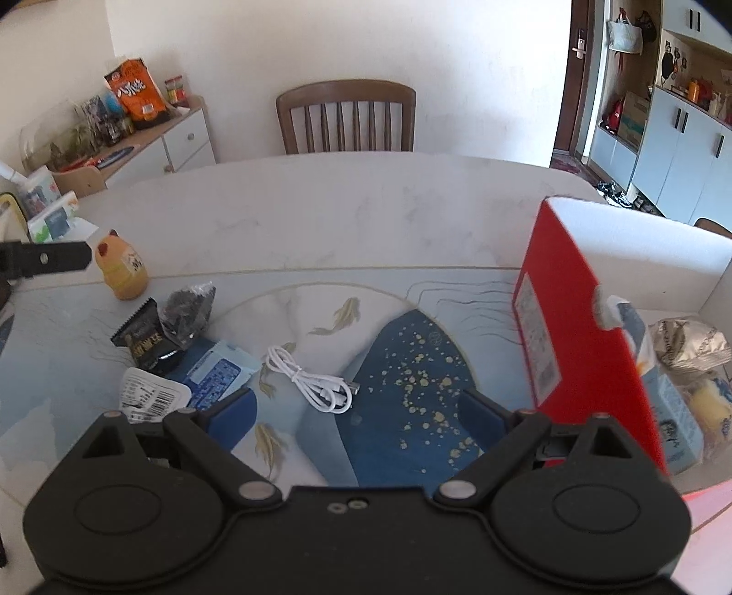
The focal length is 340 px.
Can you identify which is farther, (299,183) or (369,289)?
(299,183)

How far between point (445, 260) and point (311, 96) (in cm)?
91.1

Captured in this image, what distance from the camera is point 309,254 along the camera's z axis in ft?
1.143

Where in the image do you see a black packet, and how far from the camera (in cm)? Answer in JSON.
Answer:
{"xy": [144, 336], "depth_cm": 24.2}

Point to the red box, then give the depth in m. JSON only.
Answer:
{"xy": [580, 330], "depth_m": 0.165}

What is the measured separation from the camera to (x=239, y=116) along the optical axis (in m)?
1.017

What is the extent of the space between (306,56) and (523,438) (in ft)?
3.894

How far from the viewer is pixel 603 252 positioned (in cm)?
23.0

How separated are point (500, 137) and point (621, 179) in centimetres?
174.6

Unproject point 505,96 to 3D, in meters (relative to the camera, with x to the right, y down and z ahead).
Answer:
(0.502, -0.747, 0.925)

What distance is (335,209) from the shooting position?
1.326 ft

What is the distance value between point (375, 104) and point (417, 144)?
0.705ft

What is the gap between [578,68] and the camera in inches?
72.15

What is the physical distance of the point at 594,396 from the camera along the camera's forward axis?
0.475 feet

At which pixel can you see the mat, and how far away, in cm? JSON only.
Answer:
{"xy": [411, 365], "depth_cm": 25.3}

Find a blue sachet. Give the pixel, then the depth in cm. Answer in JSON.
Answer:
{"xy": [219, 373], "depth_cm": 23.7}

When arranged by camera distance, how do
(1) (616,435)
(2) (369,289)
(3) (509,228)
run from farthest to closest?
(3) (509,228) > (2) (369,289) > (1) (616,435)

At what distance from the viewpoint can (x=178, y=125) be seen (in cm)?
83.7

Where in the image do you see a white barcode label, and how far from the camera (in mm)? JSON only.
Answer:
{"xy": [151, 394], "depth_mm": 217}

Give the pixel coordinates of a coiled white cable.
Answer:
(315, 381)

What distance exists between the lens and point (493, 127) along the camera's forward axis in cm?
101.7

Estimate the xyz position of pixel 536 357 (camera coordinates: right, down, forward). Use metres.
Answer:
(0.130, 0.032, 0.225)
